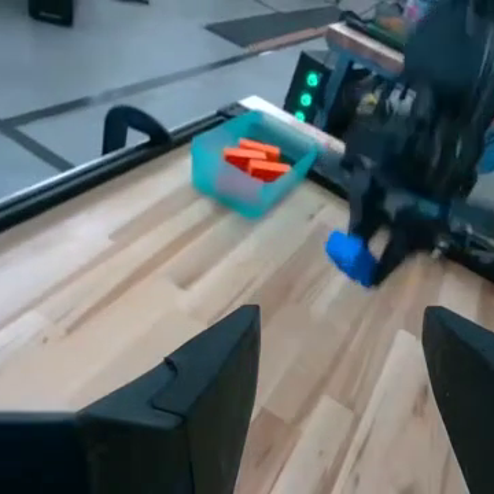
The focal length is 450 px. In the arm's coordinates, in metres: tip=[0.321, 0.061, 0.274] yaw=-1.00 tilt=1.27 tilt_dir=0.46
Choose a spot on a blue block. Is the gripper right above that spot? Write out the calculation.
Blue block: at (347, 249)
Where the gripper would land: below the picture
Gap right in the picture ≈ 0.068 m
Gap up in the picture ≈ 0.219 m
Picture right, in the arm's axes = (cos(yaw), sin(yaw)) = (cos(-1.00), sin(-1.00)) = (0.540, -0.841)
Picture up, in the arm's axes = (-sin(yaw), cos(yaw)) = (0.841, 0.540)
Move = gap right * picture right + gap up * picture up = 0.068 * (0.540, -0.841) + 0.219 * (0.841, 0.540) = (0.221, 0.061) m
Goal = tip + move = (0.321, 0.061) + (0.221, 0.061) = (0.542, 0.122) m
Length of the move = sqrt(0.221^2 + 0.061^2) = 0.229 m
Lined up (within 0.02 m)? 0.229 >= 0.02, so no
